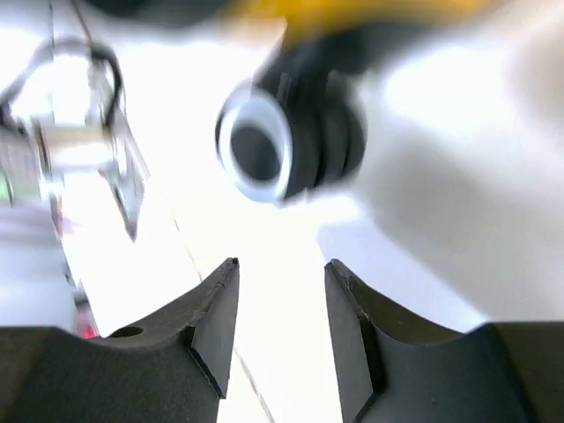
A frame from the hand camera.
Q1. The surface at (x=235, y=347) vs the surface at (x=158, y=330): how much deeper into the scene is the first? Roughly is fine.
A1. About 21 centimeters.

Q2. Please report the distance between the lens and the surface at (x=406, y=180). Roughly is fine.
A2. Looks like 15 centimeters.

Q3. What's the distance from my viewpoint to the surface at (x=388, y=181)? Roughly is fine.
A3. Roughly 16 centimeters from the viewpoint.

